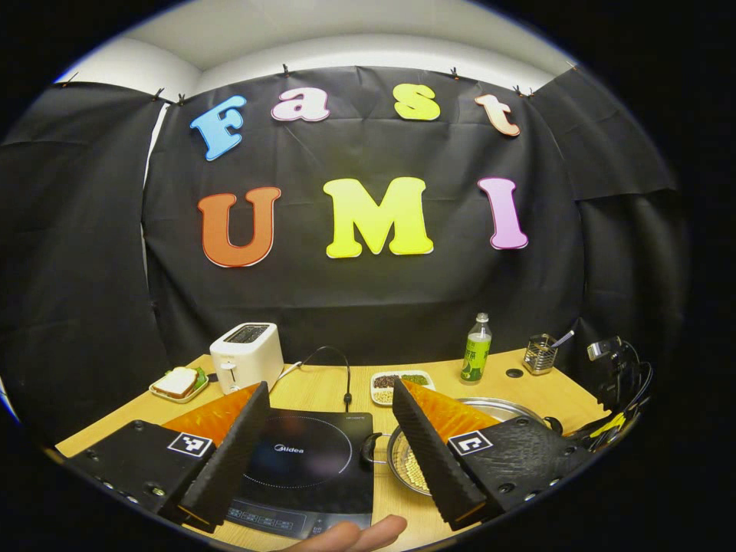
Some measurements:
Measured in 3D, the distance from the spot at (422, 257) to the spot at (528, 186) is 609 mm.
Looking through the camera, the spot at (396, 294) is about 779 mm away.
The straight-line distance between the spot at (475, 273) and the spot at (149, 366) is 1244 mm.
The spot at (475, 273) lies at roughly 793 mm from the camera.
